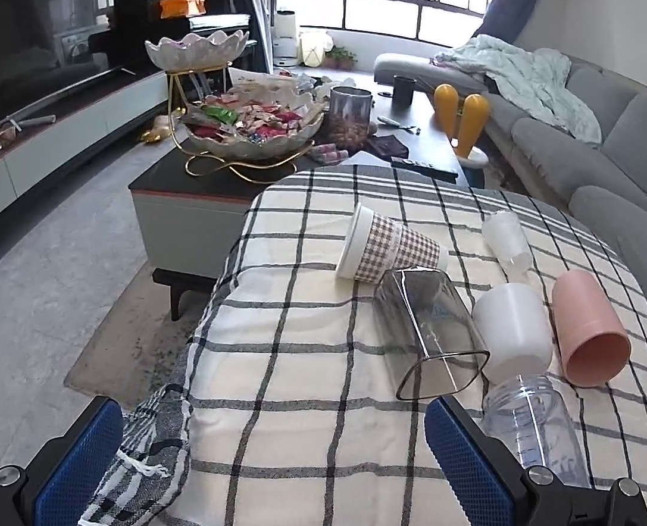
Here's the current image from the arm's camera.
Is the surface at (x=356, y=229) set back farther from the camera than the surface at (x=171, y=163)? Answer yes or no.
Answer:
No
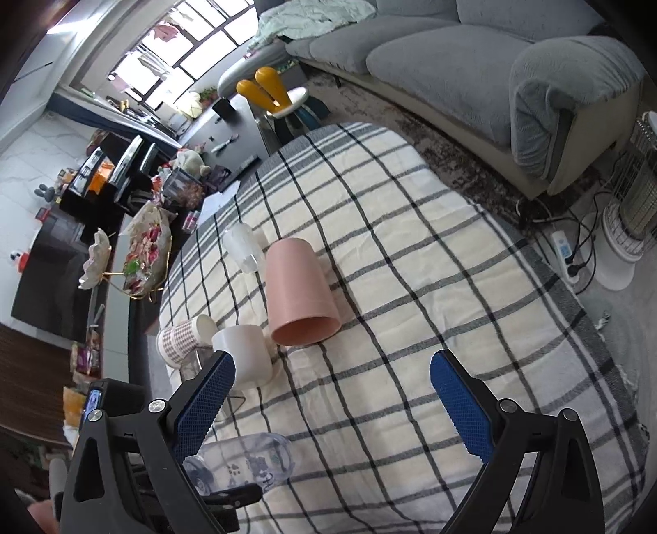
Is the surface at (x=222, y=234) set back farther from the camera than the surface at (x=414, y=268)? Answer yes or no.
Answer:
Yes
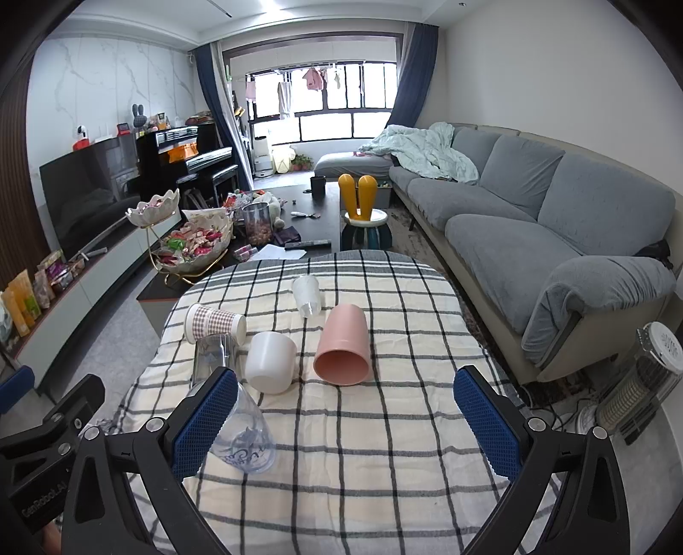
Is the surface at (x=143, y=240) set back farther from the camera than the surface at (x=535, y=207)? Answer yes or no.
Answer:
Yes
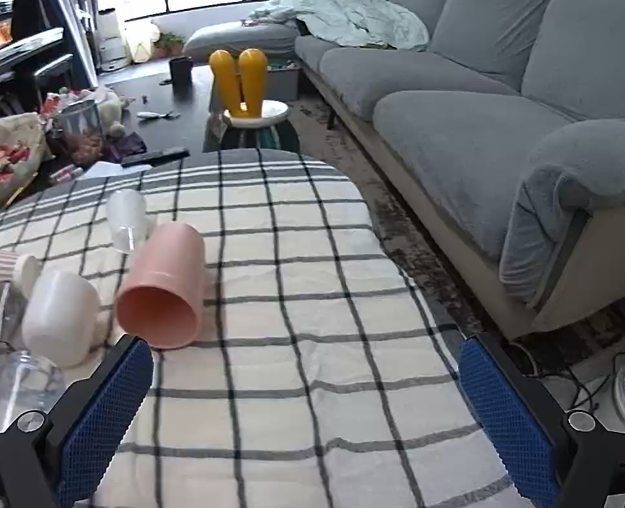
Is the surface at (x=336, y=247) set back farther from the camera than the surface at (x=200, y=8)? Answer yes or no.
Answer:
No
